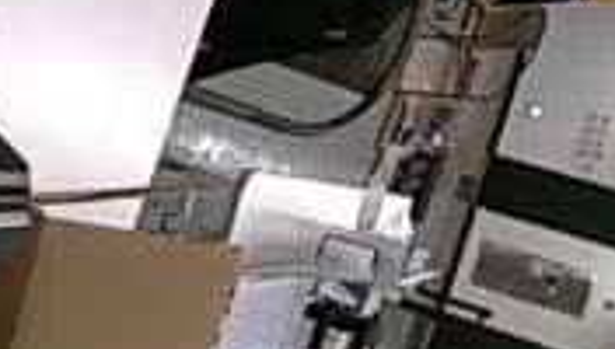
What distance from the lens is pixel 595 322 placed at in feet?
30.003

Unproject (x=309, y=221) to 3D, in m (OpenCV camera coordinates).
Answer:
(0.004, 0.083, 1.327)

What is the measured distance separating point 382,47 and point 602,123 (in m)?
8.661

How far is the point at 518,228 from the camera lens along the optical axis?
31.258 ft

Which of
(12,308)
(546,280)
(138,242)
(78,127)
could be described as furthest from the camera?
(546,280)

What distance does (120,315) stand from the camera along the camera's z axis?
14.37 inches

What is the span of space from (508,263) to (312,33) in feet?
29.053

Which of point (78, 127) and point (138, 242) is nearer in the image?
point (138, 242)

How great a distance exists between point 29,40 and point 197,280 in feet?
0.517

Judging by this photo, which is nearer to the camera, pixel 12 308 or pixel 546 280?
pixel 12 308

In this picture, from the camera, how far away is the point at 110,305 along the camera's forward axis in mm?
356

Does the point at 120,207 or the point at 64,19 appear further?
the point at 120,207

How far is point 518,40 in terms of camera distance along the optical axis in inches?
166.74

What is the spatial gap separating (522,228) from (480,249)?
0.594m

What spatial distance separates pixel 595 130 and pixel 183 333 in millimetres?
9634

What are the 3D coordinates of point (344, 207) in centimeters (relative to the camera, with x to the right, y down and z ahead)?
(7.4, 6.7, 150.2)

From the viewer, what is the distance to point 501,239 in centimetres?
958.9

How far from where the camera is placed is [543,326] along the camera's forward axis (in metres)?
9.361

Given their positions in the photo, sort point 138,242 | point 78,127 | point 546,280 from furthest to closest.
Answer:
point 546,280, point 78,127, point 138,242

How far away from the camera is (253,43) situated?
1246 mm

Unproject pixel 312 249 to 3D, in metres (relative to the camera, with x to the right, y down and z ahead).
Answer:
(0.011, 0.137, 1.373)

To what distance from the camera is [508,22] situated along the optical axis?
4.185m

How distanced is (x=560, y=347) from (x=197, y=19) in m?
9.573
